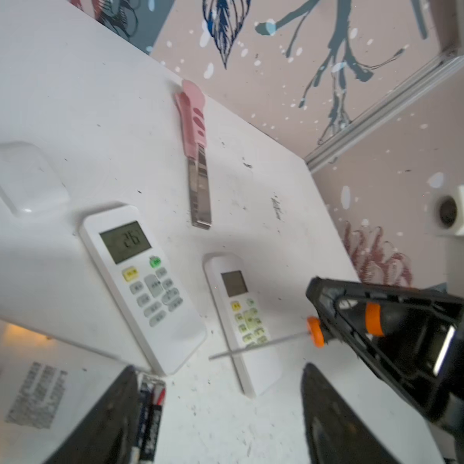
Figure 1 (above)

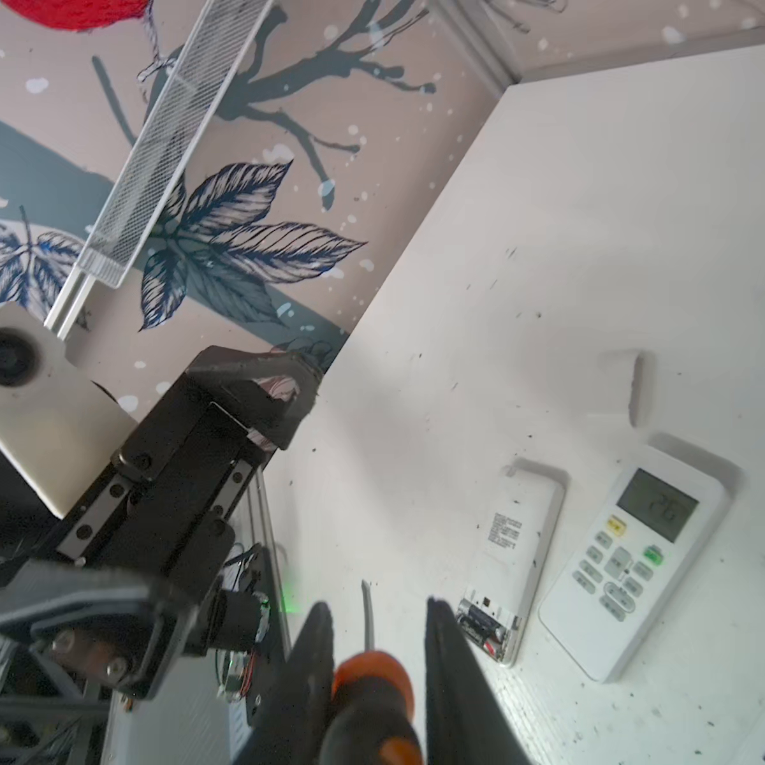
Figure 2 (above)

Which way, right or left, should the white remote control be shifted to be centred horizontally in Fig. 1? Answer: right
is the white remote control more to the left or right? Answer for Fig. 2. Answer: right
